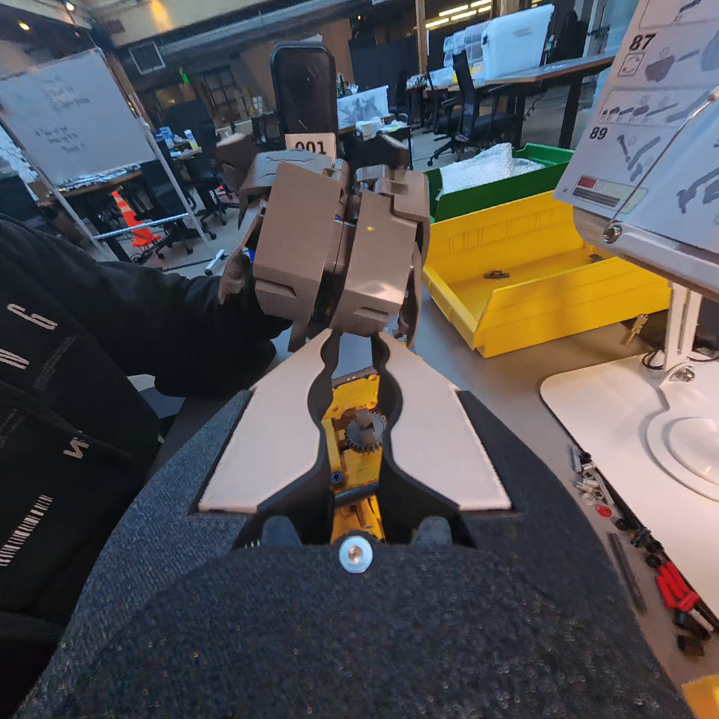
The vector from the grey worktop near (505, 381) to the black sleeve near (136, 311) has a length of 41.9 cm.
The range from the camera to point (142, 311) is 34.0 cm.
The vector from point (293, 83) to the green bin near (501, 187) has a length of 46.6 cm.
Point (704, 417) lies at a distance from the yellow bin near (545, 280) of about 17.2 cm.
